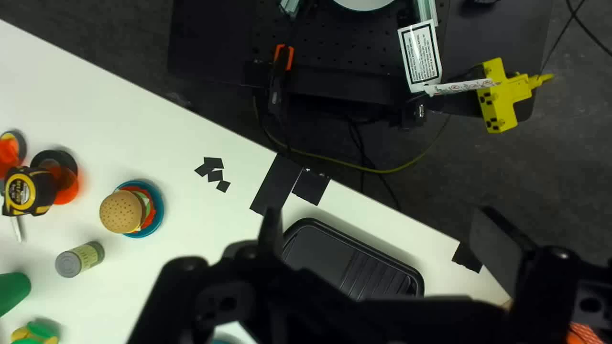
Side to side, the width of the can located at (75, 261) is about 4 cm.
